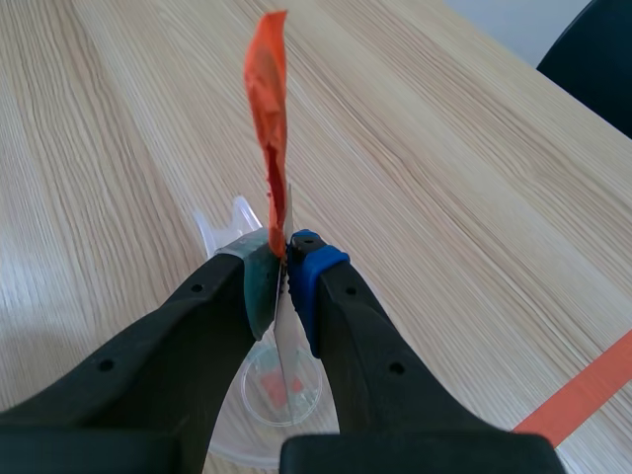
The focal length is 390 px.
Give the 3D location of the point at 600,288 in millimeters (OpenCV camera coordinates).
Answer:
(205, 40, 280)

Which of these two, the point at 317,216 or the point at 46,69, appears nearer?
the point at 317,216

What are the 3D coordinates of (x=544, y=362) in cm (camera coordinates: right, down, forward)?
(14.5, 8.3, 24.9)

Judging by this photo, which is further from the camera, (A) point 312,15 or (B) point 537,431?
(A) point 312,15

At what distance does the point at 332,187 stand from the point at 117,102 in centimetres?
21.5

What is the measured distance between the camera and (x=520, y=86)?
401 mm

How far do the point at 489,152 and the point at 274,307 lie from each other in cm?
29.5

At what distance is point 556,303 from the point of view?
0.27 m

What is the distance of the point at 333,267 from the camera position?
0.327 ft

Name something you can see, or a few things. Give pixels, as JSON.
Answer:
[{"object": "beaker", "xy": [248, 434]}]

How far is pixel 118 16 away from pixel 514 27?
704 mm

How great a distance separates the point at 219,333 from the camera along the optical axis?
0.09 meters

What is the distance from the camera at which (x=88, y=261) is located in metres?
0.26

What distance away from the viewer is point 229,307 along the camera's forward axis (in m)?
0.09

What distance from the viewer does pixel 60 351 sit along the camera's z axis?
232 mm

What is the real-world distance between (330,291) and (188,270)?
201 millimetres

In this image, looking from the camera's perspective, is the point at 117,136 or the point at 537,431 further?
the point at 117,136

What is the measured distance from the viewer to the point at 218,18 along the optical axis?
16.81 inches
